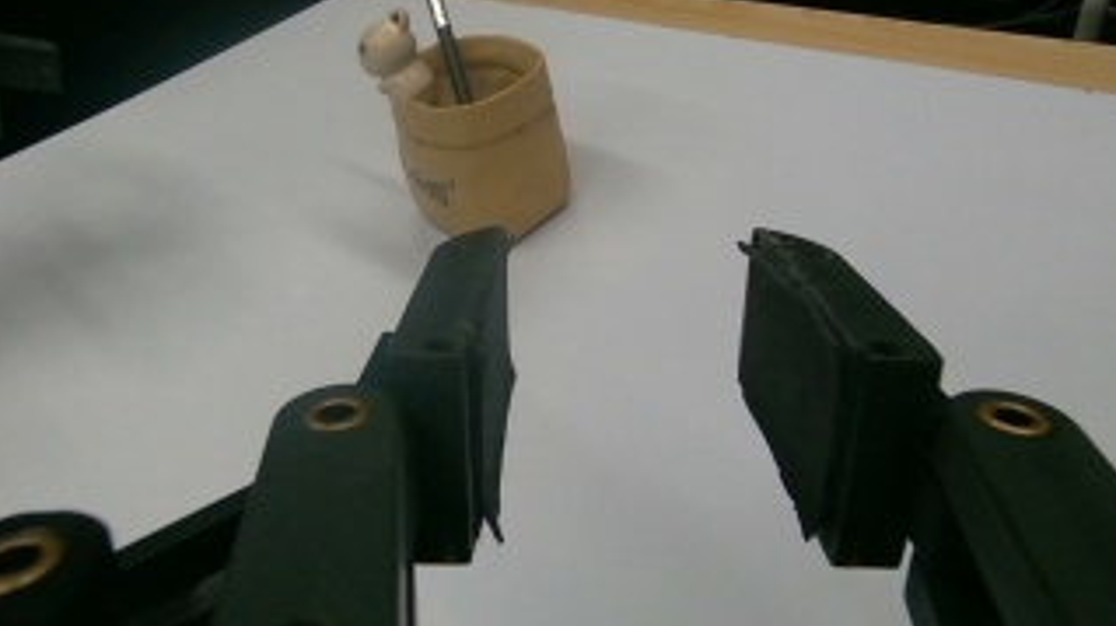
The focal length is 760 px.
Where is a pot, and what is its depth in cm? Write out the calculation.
Pixel: (488, 138)
Opposite edges: (400, 157), (557, 121)
Apparent size = √((557 - 400)² + (157 - 121)²) = 161 px
Actual size ≈ 7.5 cm
Distance from the camera = focal length · actual size / apparent size = 760 · 7.5 / 161 = 35.4 cm
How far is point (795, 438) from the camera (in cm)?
8.6
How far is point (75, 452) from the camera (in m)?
0.309
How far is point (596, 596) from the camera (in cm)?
22.4
